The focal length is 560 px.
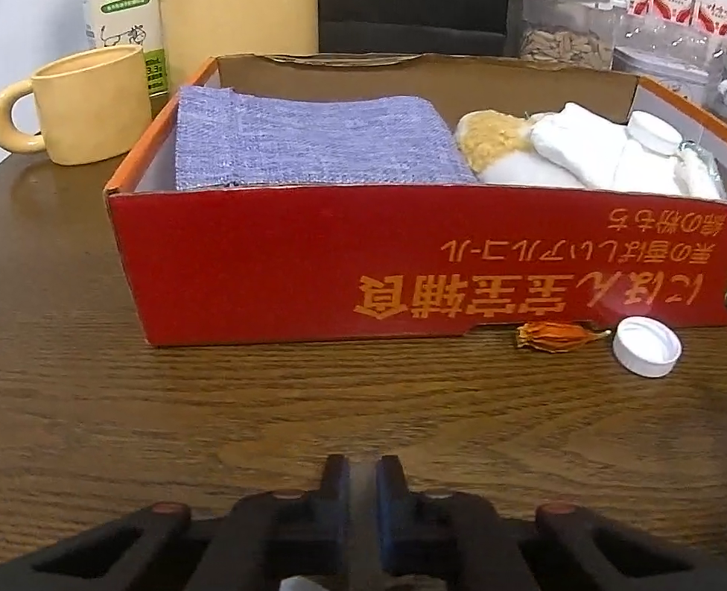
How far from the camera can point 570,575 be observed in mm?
73

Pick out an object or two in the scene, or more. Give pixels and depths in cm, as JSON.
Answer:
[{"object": "dried orange flower bud", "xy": [554, 336], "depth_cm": 21.5}, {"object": "red cardboard box", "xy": [442, 275], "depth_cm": 20.3}, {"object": "white cap", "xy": [655, 131], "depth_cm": 24.5}, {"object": "folded purple cloth", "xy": [308, 144], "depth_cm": 24.8}, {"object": "yellow mug", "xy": [85, 107], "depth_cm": 36.2}]

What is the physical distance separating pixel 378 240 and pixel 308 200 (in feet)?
0.093

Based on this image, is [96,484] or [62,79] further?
[62,79]

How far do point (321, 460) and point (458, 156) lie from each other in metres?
0.164

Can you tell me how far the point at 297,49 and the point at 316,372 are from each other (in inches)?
13.23

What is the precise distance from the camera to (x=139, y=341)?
8.78 inches

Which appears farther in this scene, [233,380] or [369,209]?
[233,380]

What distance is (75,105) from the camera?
0.359 metres

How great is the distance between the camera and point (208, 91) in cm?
26.2

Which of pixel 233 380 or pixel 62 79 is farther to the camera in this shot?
pixel 62 79

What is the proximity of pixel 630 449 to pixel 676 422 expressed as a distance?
0.092 ft

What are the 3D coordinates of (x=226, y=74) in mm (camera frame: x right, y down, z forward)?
(-95, -156, 361)

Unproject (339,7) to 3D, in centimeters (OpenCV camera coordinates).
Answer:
(-2.5, -29.7, 51.9)

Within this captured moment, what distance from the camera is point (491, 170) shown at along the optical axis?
10.33 inches

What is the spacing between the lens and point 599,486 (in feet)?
0.550

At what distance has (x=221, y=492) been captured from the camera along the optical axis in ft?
0.545

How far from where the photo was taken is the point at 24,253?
28.5cm
